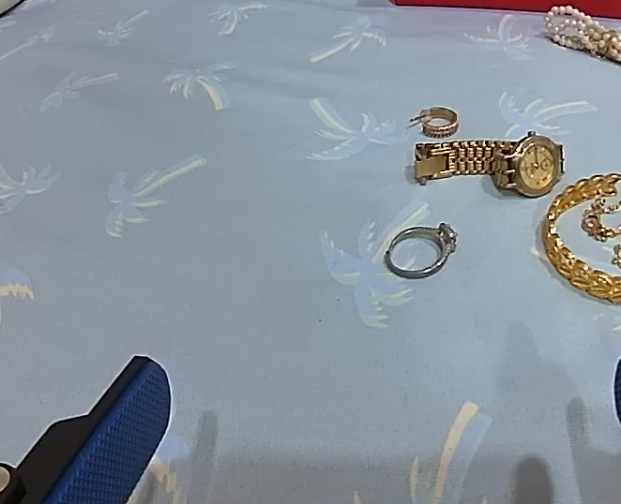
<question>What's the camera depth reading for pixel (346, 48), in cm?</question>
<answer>30.5 cm</answer>
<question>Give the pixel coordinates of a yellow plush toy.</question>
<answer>I can't tell, because I don't see any yellow plush toy.</answer>
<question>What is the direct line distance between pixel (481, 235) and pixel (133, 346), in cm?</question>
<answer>12.4 cm</answer>
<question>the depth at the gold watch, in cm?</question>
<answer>20.4 cm</answer>
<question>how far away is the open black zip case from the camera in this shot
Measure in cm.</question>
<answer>I don't see any open black zip case in this image.</answer>
